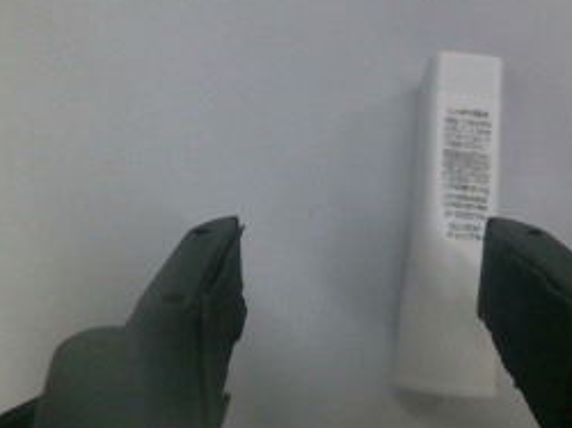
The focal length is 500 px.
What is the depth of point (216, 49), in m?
0.15
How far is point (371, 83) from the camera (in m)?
0.15
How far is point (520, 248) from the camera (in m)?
0.08
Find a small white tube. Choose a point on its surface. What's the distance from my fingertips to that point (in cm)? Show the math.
Where the fingertips would meet: pixel (356, 250), depth ≈ 11.2 cm
Small white tube: pixel (456, 223), depth ≈ 12.3 cm
Forward = object depth − fingertip depth = 12.3 − 11.2 = 1.1 cm
Right of the fingertips ≈ 2.5 cm
Down from the fingertips ≈ -0.6 cm
Total distance = √(forward² + right² + down²) = √(1.1² + 2.5² + (-0.6)²) = 2.8 cm
